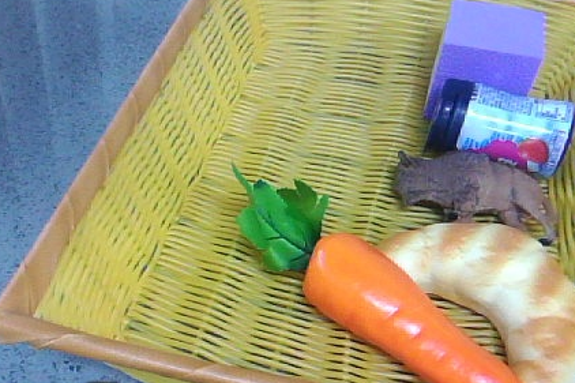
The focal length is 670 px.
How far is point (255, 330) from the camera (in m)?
0.33
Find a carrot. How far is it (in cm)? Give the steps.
Pixel: (356, 285)
Opposite edges: (362, 339), (414, 283)
Apparent size = √((414 - 362)² + (339 - 283)²) = 76 px
Physical size ≈ 3.6 cm
Depth = focal length × physical size / apparent size = 670 × 3.6 / 76 = 31.7 cm
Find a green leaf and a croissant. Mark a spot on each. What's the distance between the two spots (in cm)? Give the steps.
Green leaf: at (281, 222), depth ≈ 34.5 cm
Croissant: at (492, 270), depth ≈ 32.5 cm
Gap in the image plane ≈ 10.3 cm
Depth gap = 34.5 - 32.5 = 2.0 cm
Total distance = √(gap in the image plane² + depth gap²) = √(10.3² + 2.0²) = 10.5 cm
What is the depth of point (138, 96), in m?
0.35
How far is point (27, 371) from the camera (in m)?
0.32
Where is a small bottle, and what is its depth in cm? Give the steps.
Pixel: (526, 131)
Opposite edges: (494, 159), (509, 94)
Apparent size = √((509 - 494)² + (159 - 94)²) = 67 px
Physical size ≈ 4.0 cm
Depth = focal length × physical size / apparent size = 670 × 4.0 / 67 = 40.0 cm
